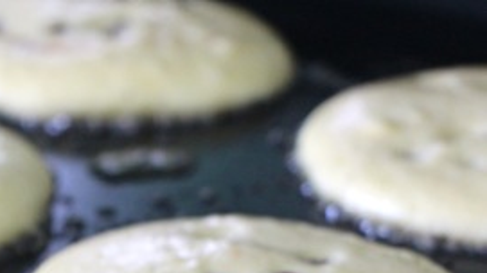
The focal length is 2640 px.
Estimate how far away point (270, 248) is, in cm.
58.7
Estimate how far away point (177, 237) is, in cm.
59.1
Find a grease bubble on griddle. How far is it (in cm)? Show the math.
Location: (141, 162)
Endpoints: (92, 166), (193, 158)
Size in pixels = √((193 - 92)² + (166 - 158)²) = 101 px
Real size ≈ 2.5 cm
Depth = focal length · real size / size in pixels = 2640 · 2.5 / 101 = 65.3 cm
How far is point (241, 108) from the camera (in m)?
0.680
